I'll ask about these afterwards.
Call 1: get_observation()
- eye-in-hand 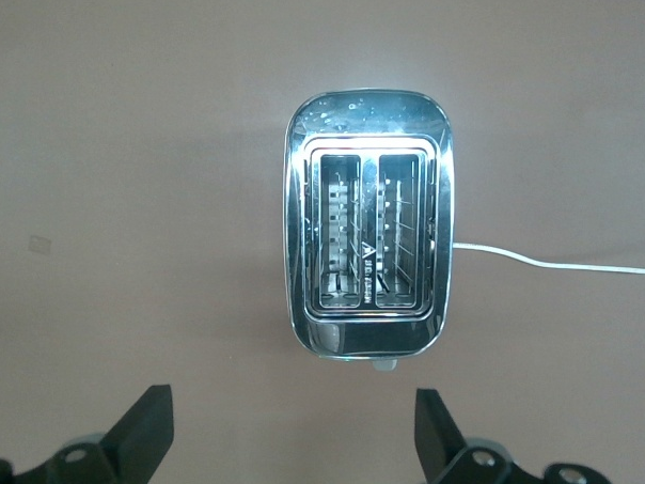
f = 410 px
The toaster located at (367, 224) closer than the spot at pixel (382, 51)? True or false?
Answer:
true
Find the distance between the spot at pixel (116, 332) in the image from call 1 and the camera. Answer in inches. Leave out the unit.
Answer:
22.8
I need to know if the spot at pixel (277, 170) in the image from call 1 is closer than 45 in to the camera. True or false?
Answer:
true
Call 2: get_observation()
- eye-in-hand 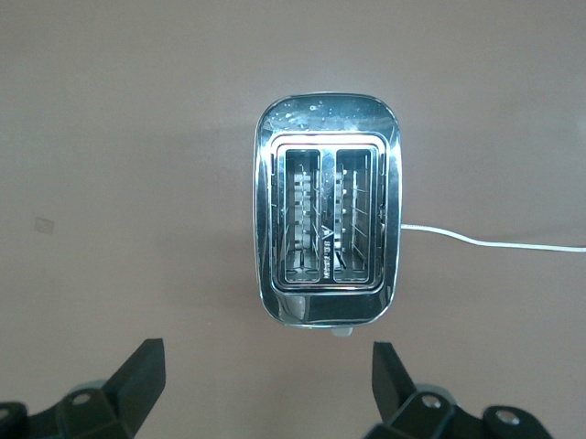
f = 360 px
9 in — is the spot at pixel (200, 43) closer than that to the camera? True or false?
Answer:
false
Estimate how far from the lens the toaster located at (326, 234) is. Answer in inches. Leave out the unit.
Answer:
14.8
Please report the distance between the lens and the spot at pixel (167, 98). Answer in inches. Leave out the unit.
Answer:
21.0
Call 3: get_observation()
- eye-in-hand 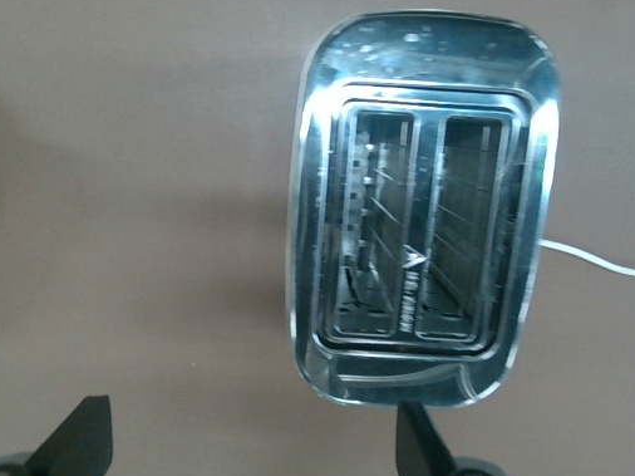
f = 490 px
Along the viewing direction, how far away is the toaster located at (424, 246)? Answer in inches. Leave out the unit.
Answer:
12.1
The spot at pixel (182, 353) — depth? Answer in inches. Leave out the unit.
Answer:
20.0
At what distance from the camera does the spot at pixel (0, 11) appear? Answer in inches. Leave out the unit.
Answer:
16.9
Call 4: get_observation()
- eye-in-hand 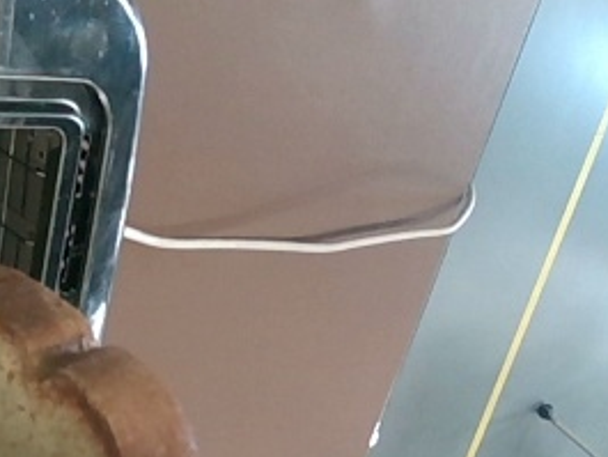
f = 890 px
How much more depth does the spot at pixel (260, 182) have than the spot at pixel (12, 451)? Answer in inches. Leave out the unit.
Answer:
18.3
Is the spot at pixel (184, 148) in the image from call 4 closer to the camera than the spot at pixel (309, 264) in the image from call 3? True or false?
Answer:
false
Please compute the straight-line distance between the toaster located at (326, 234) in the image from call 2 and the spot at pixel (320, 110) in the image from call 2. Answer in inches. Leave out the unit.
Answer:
5.1
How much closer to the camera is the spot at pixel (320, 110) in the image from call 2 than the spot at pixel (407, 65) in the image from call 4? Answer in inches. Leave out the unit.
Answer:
13.2
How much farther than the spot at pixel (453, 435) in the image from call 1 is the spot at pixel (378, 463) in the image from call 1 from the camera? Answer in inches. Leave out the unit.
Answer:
19.1
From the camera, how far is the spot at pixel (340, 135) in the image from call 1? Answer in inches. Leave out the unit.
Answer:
14.5
